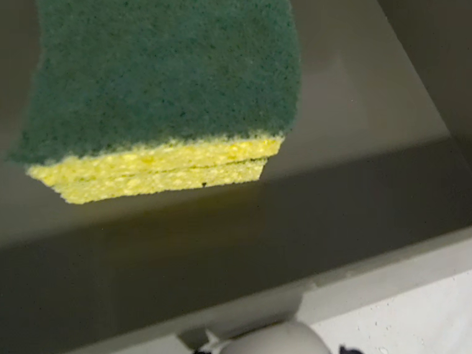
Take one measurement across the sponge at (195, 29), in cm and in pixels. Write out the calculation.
Actual span ≈ 6.4 cm
Edges: (40, 45), (294, 19)
Apparent span = √((294 − 40)² + (45 − 19)²) = 255 px
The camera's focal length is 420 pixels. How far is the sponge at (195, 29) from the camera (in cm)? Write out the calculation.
Depth = focal length × actual span ÷ apparent span = 420 × 6.4 ÷ 255 = 10.5 cm
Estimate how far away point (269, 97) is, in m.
0.103
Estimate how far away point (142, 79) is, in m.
0.103
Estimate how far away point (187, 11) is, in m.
0.113
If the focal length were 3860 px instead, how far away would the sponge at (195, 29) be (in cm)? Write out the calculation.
Depth = focal length × actual span ÷ apparent span = 3860 × 6.4 ÷ 255 = 96.9 cm
